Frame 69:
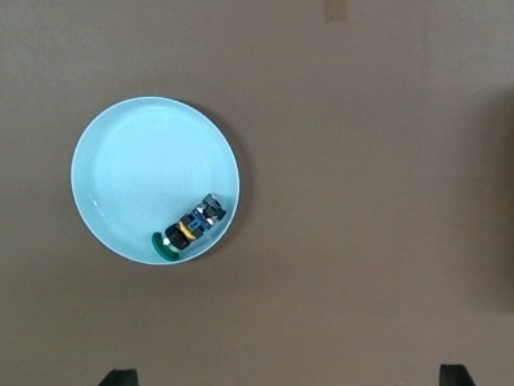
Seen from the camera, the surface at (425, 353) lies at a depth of 57.0 centimeters.
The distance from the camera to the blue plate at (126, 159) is 58.3 centimeters.
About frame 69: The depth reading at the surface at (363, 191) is 54.7 centimeters.
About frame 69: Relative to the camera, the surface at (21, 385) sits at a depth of 66.0 centimeters.
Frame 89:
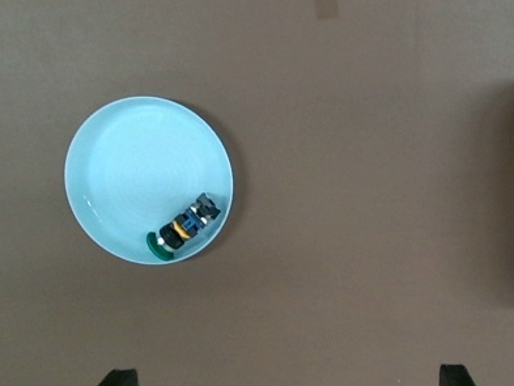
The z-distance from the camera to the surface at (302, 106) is 54.0 centimeters.
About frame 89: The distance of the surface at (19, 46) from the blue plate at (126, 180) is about 18.2 centimeters.
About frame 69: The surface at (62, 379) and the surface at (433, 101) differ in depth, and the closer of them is the surface at (433, 101).
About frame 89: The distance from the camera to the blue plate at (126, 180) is 58.7 centimeters.
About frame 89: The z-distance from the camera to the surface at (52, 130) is 59.1 centimeters.
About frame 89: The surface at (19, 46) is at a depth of 58.0 centimeters.
